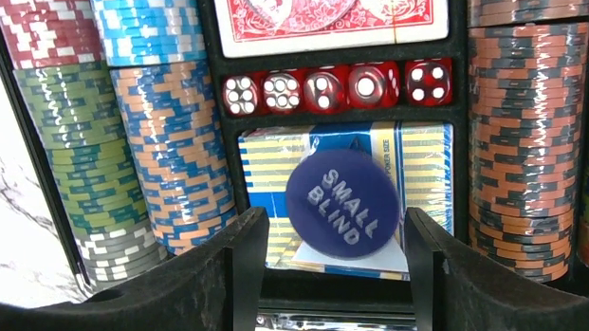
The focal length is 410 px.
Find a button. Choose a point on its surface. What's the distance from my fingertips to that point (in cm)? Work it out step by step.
Where the fingertips would meet: at (337, 215), depth ≈ 14.9 cm
Button: at (342, 203), depth ≈ 16.6 cm
Ahead = object depth - fingertip depth = 16.6 - 14.9 = 1.7 cm
Right of the fingertips ≈ 0.1 cm
Down from the fingertips ≈ -0.3 cm
Distance = √(ahead² + right² + down²) = √(1.7² + 0.1² + (-0.3)²) = 1.7 cm
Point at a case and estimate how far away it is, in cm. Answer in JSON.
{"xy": [461, 75], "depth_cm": 15.6}
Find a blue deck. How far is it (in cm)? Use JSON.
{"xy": [423, 160], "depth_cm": 16.6}
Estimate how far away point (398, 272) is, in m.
0.180
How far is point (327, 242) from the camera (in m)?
0.173
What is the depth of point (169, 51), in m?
0.155
